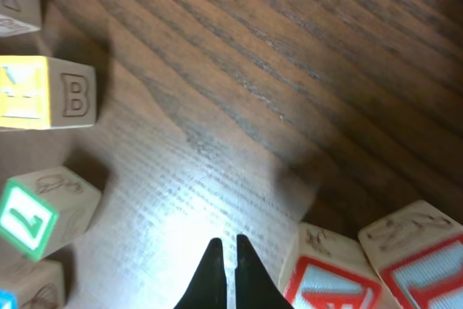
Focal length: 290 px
Q1. To stop the red-bordered block at column 445, row 281 from being pushed sideways into the cube at column 49, row 202, which side of the red-bordered block at column 445, row 281 should a stopper go on, left or right, as the camera sees it?
A1. left

Q2. If I put my fingers on the left side of the red-bordered block at column 445, row 281, from the camera's view, are they between the red-bordered block at column 445, row 281 and the cube at column 49, row 202?
A2. yes

